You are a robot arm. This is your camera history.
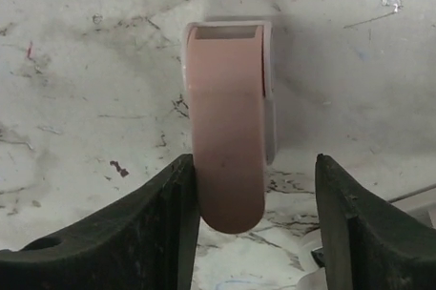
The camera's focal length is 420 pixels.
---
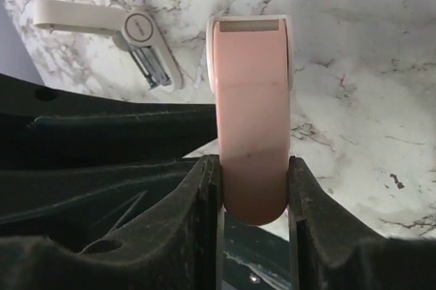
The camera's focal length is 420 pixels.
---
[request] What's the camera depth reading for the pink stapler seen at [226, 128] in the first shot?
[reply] Roughly 126 millimeters from the viewpoint.
